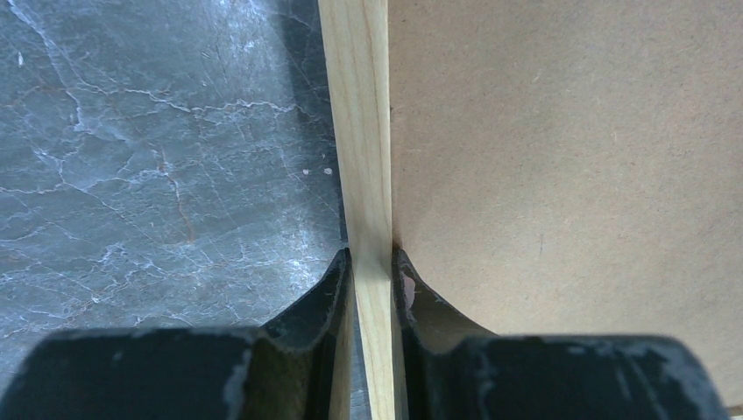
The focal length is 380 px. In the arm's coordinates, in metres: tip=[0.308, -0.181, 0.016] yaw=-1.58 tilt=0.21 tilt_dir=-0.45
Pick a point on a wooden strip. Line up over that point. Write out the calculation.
Wooden strip: pixel (351, 108)
Going straight down, the gripper lands at: (372, 258)
Offset right in the picture ≈ -0.006 m
Offset up in the picture ≈ 0.063 m
Picture right, in the arm's axes = (cos(yaw), sin(yaw)) = (cos(-1.58), sin(-1.58)) = (-0.009, -1.000)
Picture up, in the arm's axes = (-sin(yaw), cos(yaw)) = (1.000, -0.009)
Move = offset right · picture right + offset up · picture up = -0.006 · (-0.009, -1.000) + 0.063 · (1.000, -0.009) = (0.063, 0.005) m
Goal = tip + move = (0.308, -0.181) + (0.063, 0.005) = (0.371, -0.176) m
Length of the move = √(0.063² + 0.005²) = 0.063 m
Lined up before the move (within 0.02 m)? 0.063 ≥ 0.02, so no
